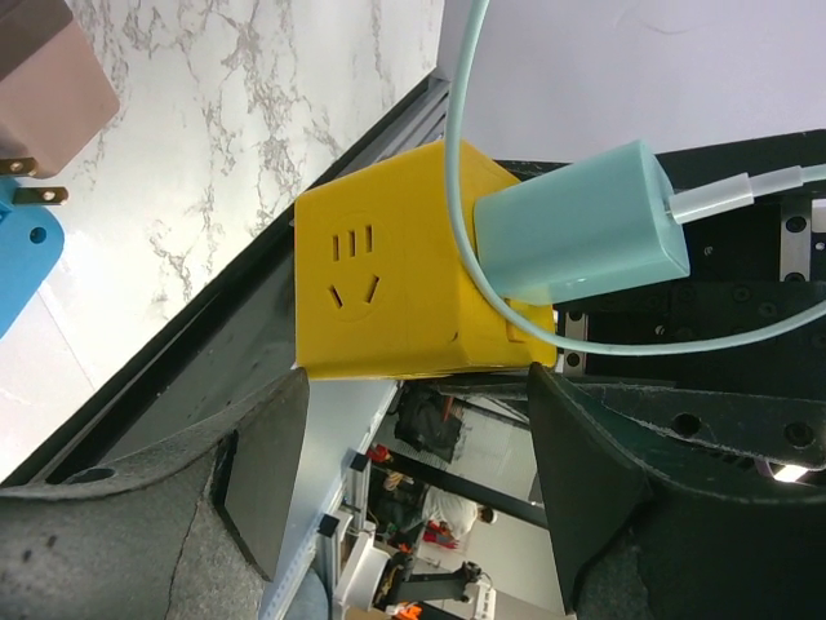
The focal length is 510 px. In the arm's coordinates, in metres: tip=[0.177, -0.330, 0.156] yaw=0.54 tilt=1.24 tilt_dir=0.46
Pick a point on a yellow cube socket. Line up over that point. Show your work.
Yellow cube socket: at (389, 302)
Spot straight below the gripper: (54, 264)
Gap right in the image ≈ 0.005 m
Gap up in the image ≈ 0.025 m (measured parallel to the ground, though from here the point appears below the landing spot)
Image right, in the arm's axes = (cos(yaw), sin(yaw)) = (cos(0.54), sin(0.54)) = (0.858, 0.514)
Image up, in the arm's axes = (-sin(yaw), cos(yaw)) = (-0.514, 0.858)
Move = gap right * image right + gap up * image up = 0.005 * (0.858, 0.514) + 0.025 * (-0.514, 0.858) = (-0.009, 0.024) m
Goal = tip + move = (0.177, -0.330) + (-0.009, 0.024) = (0.168, -0.306) m
Distance to move = sqrt((-0.009)^2 + 0.024^2) = 0.026 m
Lined up to begin with (within 0.02 m)? 0.026 >= 0.02, so no
